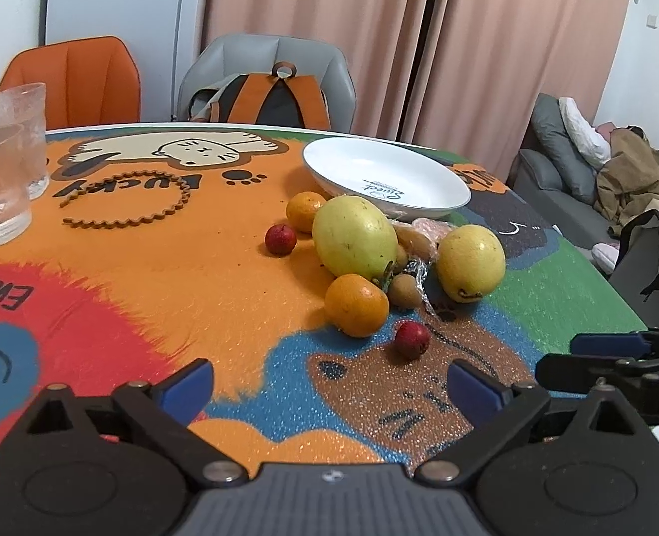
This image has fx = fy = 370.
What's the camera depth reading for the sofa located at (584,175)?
1735 millimetres.

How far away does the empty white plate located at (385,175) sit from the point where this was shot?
490 millimetres.

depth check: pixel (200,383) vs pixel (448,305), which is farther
Pixel (448,305).

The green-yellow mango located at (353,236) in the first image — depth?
264 millimetres.

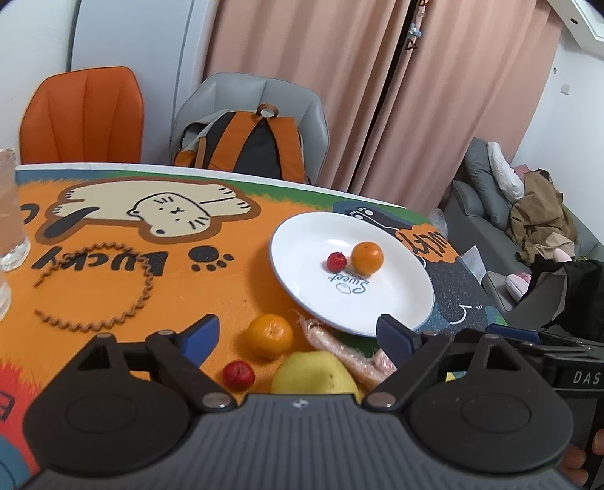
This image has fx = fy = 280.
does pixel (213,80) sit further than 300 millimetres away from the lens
Yes.

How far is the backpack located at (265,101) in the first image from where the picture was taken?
830 millimetres.

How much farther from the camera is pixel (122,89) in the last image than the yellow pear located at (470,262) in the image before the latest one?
428 millimetres.

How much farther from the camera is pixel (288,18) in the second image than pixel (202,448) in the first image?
999 millimetres.

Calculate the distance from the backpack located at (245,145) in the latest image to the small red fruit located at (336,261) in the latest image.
501 millimetres.

